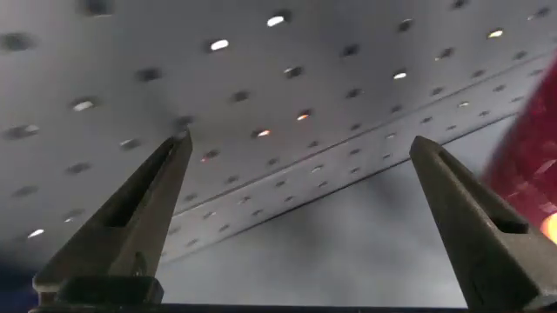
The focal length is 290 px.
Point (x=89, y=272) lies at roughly 66mm from the camera.
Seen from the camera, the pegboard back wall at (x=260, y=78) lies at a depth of 115mm.
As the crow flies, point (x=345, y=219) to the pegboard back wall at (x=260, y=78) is 122mm.
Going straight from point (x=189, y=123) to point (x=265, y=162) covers 50mm.
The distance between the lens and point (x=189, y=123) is 120mm.
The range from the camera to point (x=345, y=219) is 196mm.
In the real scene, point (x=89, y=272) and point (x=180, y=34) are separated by 73mm, point to point.
